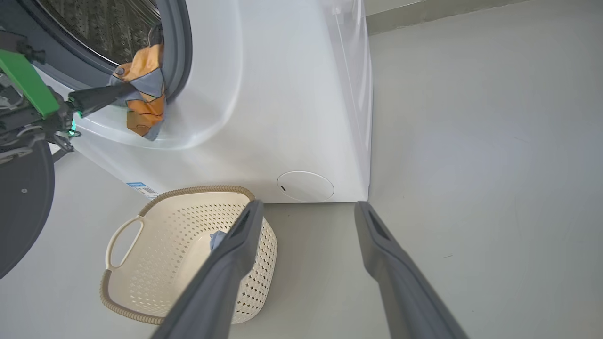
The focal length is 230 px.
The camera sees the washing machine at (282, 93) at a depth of eleven inches.
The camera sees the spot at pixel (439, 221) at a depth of fifteen inches.
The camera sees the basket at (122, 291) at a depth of sixteen inches.
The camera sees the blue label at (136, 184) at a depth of twenty-two inches.
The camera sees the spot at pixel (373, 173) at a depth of nineteen inches.
